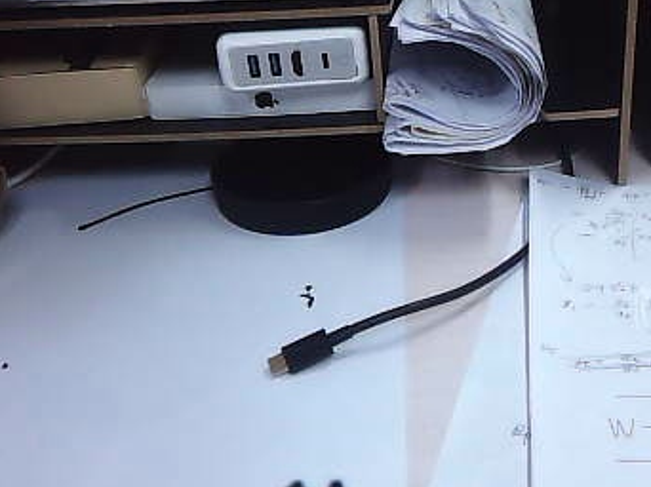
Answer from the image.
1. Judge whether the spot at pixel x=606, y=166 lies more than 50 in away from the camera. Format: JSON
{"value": false}
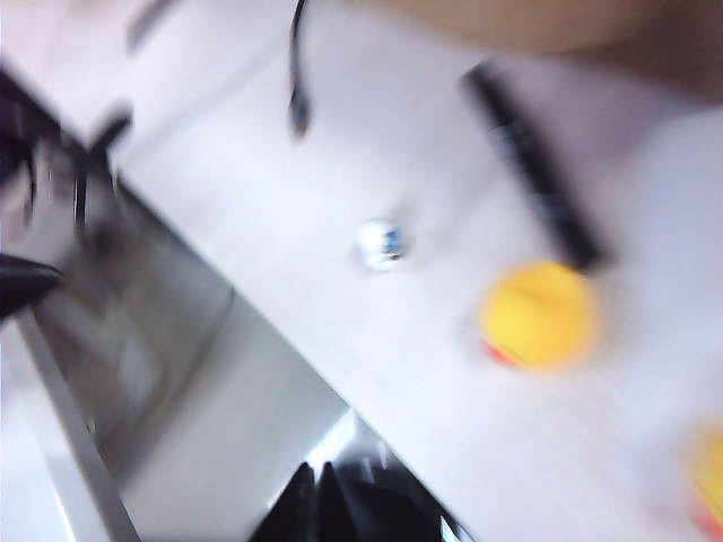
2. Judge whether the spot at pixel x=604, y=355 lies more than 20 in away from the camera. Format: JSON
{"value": false}
